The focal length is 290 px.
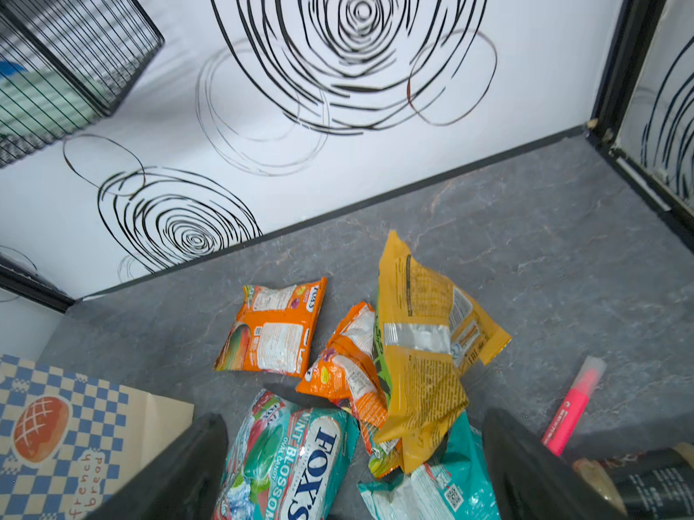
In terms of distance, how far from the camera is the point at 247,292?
1.573ft

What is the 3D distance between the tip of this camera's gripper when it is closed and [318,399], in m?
0.29

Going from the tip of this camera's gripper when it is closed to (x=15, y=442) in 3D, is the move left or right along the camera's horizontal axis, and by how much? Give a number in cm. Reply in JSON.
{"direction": "left", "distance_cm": 25.7}

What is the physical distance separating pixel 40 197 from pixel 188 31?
1.479ft

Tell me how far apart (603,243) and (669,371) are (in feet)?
0.44

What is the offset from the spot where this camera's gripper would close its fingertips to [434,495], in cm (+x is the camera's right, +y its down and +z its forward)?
(6.9, 12.6, 13.5)

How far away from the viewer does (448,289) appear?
8.33 inches

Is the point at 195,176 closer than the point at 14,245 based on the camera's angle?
Yes

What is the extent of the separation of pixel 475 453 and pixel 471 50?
43.5 cm

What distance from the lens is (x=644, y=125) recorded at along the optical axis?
389mm

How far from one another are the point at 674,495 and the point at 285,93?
1.771ft

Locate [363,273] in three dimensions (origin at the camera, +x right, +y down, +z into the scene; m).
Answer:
(0.025, 0.020, 0.437)

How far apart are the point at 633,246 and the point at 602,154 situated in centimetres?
15.1

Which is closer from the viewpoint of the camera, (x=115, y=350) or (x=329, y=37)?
(x=329, y=37)

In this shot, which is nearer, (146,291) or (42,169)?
(42,169)

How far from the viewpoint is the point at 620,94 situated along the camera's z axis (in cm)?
39.6

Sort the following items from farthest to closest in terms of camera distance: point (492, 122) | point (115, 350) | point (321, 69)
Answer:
point (115, 350) > point (492, 122) > point (321, 69)

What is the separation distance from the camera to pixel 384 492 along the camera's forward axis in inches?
9.89

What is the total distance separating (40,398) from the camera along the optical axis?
25.8 cm

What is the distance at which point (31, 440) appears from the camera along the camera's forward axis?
0.786 ft

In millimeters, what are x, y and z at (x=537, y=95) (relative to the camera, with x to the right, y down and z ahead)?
(280, -227, 418)

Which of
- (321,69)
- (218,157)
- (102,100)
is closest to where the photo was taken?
(102,100)

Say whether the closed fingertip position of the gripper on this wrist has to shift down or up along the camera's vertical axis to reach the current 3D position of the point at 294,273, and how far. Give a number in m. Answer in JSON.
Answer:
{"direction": "up", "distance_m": 0.029}

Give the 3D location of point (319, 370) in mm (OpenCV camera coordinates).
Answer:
(-31, 117, 330)

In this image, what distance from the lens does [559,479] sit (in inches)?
2.44

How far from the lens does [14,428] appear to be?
0.23 metres

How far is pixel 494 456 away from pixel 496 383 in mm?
245
